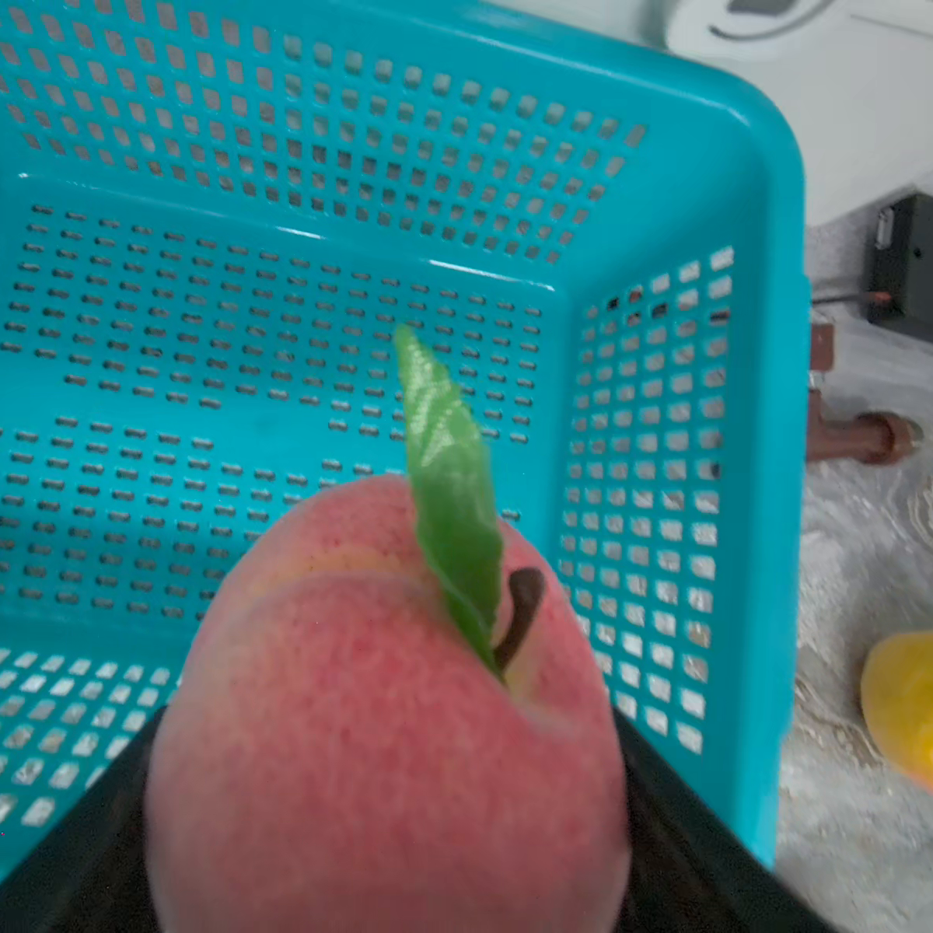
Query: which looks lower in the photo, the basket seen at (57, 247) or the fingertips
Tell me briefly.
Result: The fingertips are lower in the photo.
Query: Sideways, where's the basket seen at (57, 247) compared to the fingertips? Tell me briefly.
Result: For the basket seen at (57, 247): 15.3 centimetres to the left.
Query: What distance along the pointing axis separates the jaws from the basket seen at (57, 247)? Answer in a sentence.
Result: It's 19.0 centimetres.
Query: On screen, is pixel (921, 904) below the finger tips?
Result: Yes.
